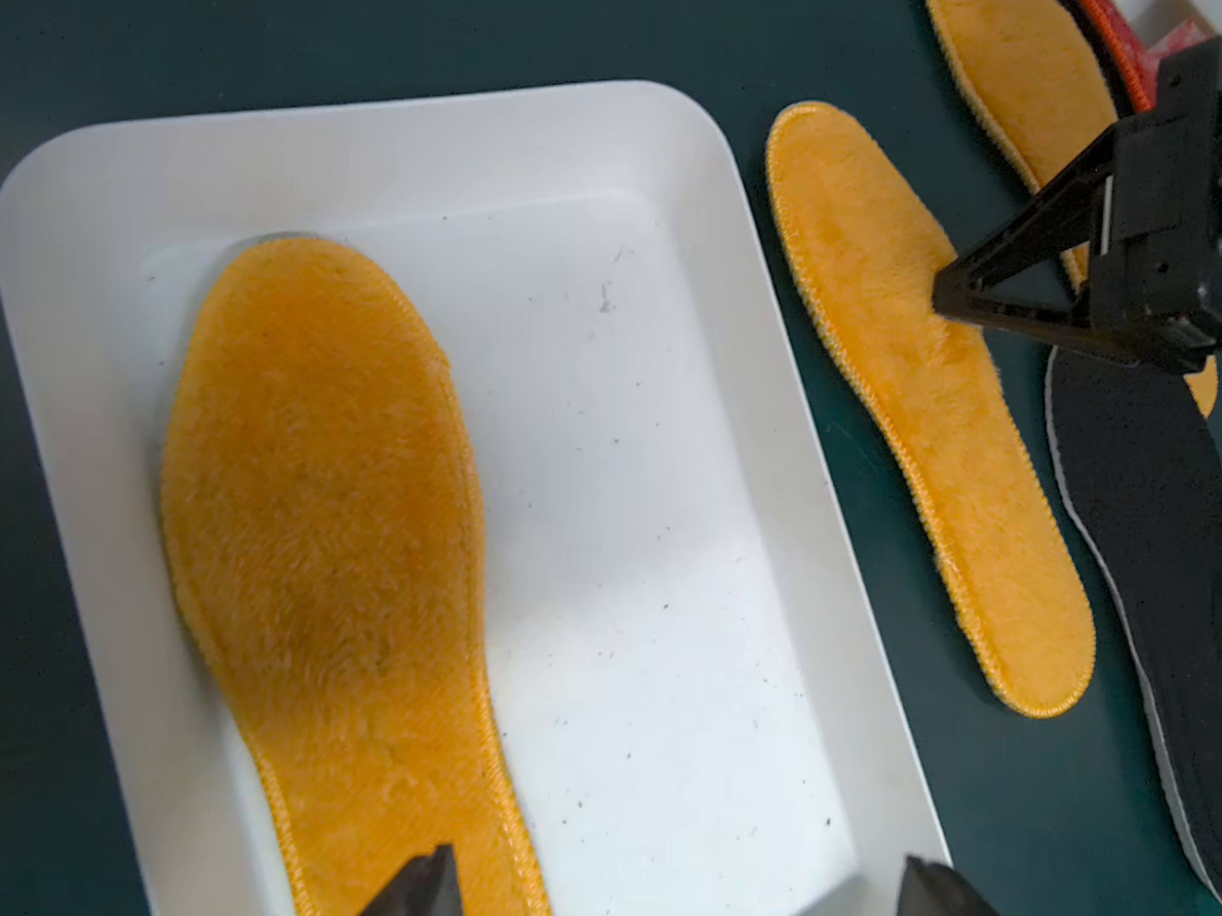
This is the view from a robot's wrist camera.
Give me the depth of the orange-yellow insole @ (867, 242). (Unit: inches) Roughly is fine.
10 inches
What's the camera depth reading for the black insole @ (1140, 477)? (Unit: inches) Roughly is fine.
11 inches
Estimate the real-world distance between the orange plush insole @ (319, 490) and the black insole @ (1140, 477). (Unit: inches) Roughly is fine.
12 inches
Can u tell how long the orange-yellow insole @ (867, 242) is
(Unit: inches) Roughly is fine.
9 inches
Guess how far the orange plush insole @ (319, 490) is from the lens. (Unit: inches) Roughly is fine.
7 inches
